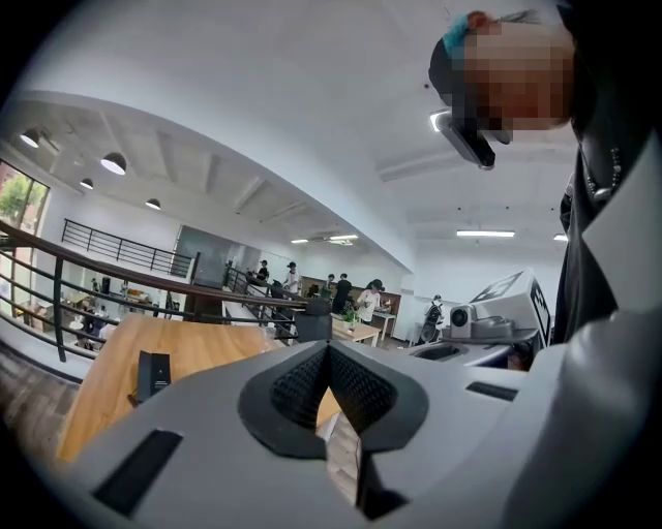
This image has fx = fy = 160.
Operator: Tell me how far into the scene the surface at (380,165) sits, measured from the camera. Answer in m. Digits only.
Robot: 2.553
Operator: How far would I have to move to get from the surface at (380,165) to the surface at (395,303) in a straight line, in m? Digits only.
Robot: 3.924
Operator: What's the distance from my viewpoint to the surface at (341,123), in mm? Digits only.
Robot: 1874
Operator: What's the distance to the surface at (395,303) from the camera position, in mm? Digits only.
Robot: 4704
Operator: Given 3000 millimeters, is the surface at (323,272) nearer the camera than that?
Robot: Nope.
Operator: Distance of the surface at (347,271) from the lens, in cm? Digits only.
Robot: 591.8
